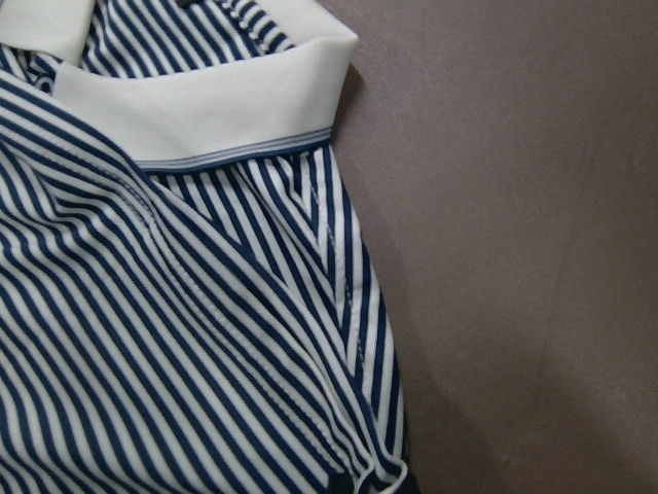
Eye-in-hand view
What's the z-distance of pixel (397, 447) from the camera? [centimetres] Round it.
approx. 15 centimetres
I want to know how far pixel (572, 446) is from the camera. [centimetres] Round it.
approx. 15 centimetres
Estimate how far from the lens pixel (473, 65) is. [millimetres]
approx. 182 millimetres
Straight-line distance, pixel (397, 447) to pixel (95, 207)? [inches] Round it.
approx. 6 inches
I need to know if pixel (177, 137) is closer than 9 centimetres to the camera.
no
